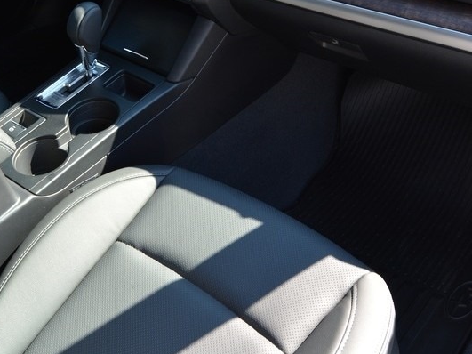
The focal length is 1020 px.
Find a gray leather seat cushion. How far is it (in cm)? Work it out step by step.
Location: (180, 284)
Opposite edges: (3, 277), (388, 294)
Apparent size = sqrt((388 - 3)**2 + (294 - 277)**2) = 385 px
Actual size ~ 50.0 cm
Distance from the camera = focal length * actual size / apparent size = 1020 * 50.0 / 385 = 132.5 cm
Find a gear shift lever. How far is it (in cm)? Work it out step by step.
Location: (86, 33)
Opposite edges: (84, 3), (89, 78)
Apparent size = sqrt((89 - 84)**2 + (78 - 3)**2) = 75 px
Actual size ~ 12.5 cm
Distance from the camera = focal length * actual size / apparent size = 1020 * 12.5 / 75 = 170.0 cm
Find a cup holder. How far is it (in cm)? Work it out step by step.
Location: (40, 156)
Opposite edges: (12, 164), (66, 148)
Apparent size = sqrt((66 - 12)**2 + (164 - 148)**2) = 56 px
Actual size ~ 9.0 cm
Distance from the camera = focal length * actual size / apparent size = 1020 * 9.0 / 56 = 163.9 cm
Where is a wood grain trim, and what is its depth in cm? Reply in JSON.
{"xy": [433, 10], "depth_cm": 150.2}
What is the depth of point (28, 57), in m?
2.287
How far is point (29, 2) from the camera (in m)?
2.337
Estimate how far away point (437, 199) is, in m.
1.819
